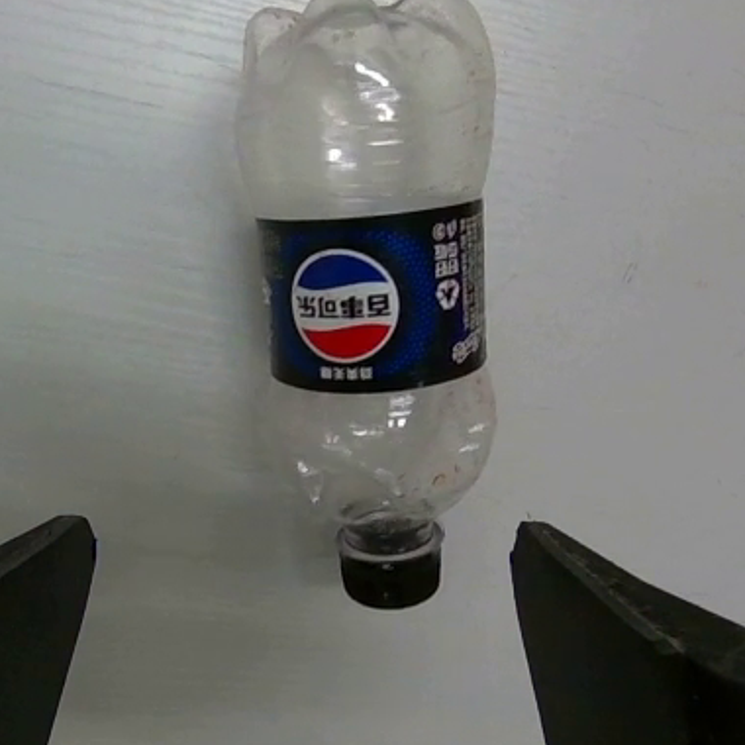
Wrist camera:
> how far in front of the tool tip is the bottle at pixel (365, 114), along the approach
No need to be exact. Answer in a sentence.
The approach depth from the fingertips to the bottle is about 8 cm.
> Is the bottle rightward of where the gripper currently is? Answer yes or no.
yes
